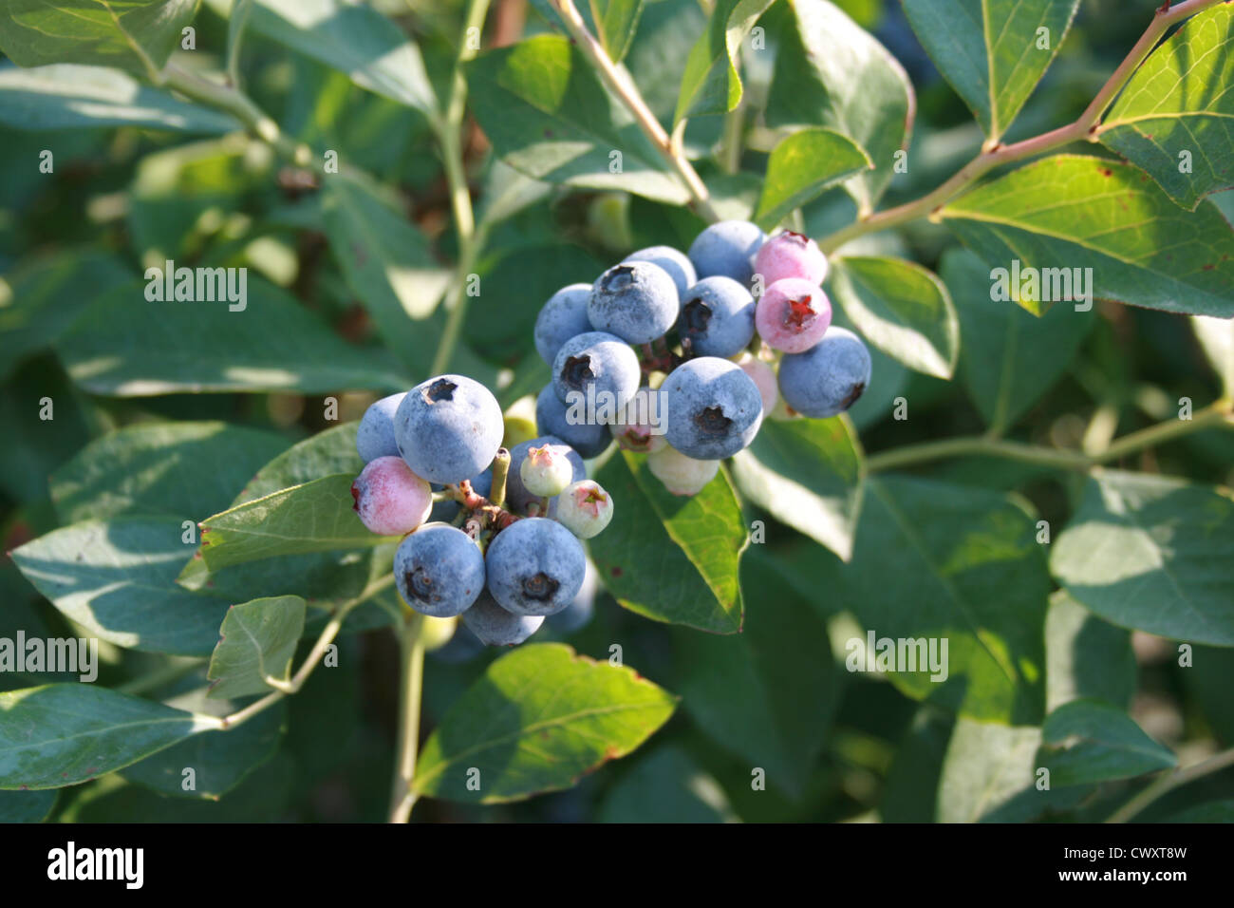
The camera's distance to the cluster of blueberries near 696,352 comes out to 19.6 cm.
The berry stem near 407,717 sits 23.4 cm from the camera.
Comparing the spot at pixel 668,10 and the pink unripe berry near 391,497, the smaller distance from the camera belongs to the pink unripe berry near 391,497.
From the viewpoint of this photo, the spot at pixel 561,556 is 17.5 cm away.
